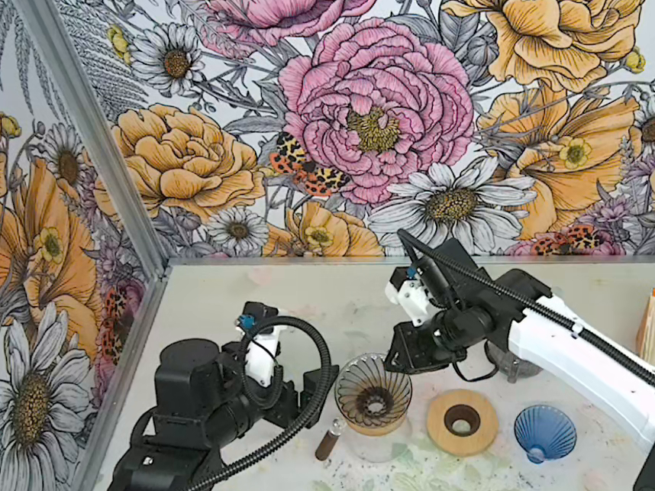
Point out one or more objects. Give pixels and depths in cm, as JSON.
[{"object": "clear glass carafe brown handle", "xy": [385, 446], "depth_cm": 96.2}, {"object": "blue glass dripper cone", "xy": [543, 433], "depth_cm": 93.9}]
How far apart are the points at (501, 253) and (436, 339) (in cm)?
60.3
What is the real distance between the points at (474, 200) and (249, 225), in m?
0.471
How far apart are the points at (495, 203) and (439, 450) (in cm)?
51.5
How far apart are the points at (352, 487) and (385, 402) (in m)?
0.154
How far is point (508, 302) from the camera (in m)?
0.611
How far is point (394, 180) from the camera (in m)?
1.125
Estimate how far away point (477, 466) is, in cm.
94.4
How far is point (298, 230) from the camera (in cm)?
122.5
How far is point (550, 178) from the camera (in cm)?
112.7
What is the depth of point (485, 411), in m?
0.979
